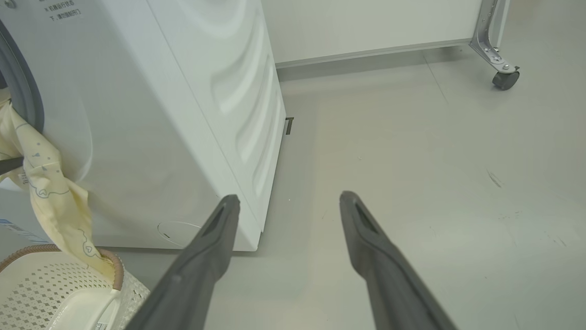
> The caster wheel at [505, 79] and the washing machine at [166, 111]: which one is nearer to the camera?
It's the washing machine.
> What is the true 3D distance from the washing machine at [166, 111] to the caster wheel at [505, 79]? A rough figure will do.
roughly 85 cm
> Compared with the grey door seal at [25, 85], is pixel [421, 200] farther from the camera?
yes
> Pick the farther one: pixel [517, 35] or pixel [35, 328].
Probably pixel [517, 35].
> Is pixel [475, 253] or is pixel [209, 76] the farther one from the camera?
Pixel [475, 253] is the farther one.
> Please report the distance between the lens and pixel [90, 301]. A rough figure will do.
Estimated at 48 cm.
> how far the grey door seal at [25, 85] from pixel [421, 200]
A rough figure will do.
About 63 cm.
